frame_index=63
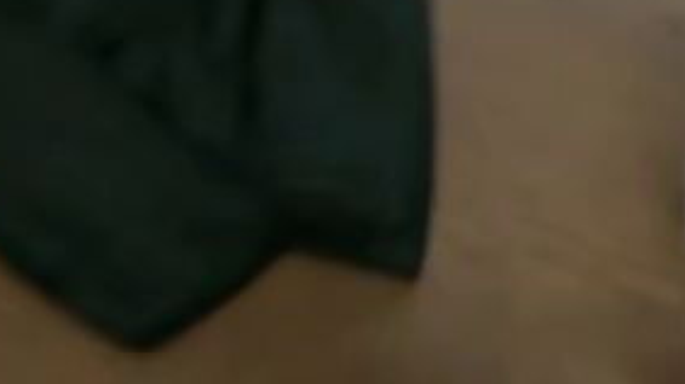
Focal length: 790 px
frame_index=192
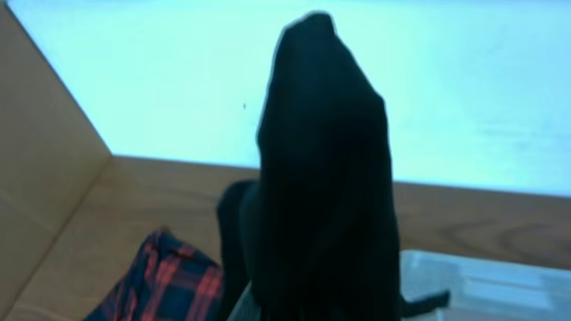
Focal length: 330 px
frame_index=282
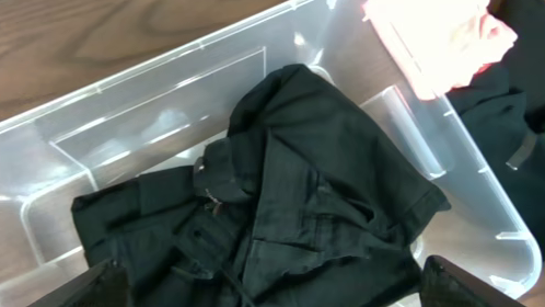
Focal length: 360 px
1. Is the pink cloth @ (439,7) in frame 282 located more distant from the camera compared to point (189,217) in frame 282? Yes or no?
Yes.
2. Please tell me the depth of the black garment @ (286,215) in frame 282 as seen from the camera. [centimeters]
29.9 centimeters.
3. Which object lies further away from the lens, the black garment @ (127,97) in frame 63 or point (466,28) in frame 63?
Point (466,28) in frame 63.
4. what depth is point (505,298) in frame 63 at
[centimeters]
31.2 centimeters.
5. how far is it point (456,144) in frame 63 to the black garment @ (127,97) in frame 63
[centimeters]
14.9 centimeters.
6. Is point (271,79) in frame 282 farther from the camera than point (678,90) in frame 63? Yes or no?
No.
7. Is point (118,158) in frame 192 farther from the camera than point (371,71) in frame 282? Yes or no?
Yes.
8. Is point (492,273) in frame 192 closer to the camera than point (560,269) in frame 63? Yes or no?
No.
